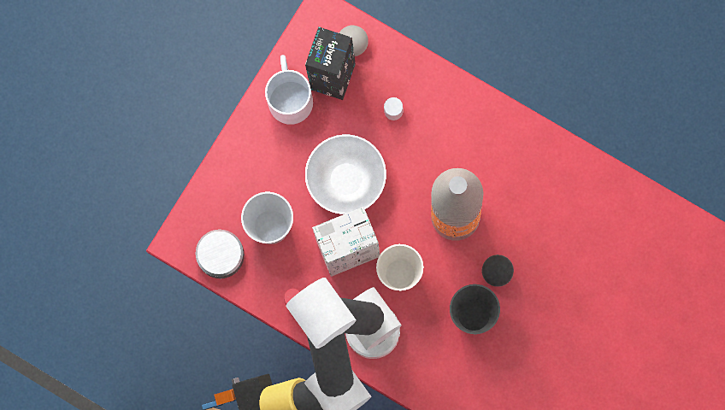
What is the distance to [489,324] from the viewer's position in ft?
13.23

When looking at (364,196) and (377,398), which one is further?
(377,398)

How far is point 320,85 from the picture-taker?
4090 millimetres

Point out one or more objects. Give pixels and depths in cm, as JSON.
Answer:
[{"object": "box", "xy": [346, 241], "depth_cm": 393.7}, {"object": "bottle", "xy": [456, 203], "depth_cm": 383.7}]

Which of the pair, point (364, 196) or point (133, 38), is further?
point (133, 38)

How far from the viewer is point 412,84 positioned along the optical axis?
4150 mm

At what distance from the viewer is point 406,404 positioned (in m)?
4.05

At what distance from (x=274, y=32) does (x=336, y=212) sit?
3.321 feet

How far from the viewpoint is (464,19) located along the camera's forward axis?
497.8 centimetres

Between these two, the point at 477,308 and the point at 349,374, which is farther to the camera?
the point at 477,308

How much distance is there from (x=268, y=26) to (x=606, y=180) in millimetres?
1140

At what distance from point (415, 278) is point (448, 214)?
243 millimetres

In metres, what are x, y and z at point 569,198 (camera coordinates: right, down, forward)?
(0.372, -0.011, 4.106)

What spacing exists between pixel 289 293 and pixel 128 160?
1037 mm

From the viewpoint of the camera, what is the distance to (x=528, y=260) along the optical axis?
4089 millimetres

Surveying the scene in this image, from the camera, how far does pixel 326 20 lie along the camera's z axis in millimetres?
4175

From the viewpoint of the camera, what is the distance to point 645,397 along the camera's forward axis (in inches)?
159.12

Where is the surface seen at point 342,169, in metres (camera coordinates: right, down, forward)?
(-0.036, -0.064, 4.123)
